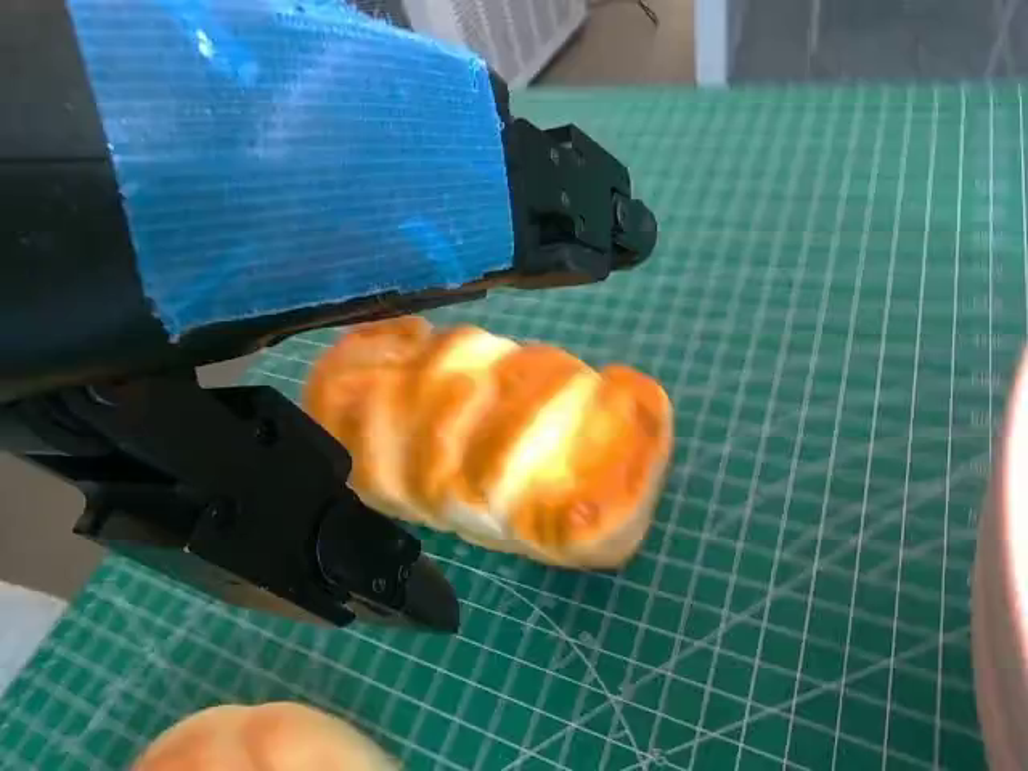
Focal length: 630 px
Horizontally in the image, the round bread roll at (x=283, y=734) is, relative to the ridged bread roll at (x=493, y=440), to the left.
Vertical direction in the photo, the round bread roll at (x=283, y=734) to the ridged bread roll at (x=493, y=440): up.
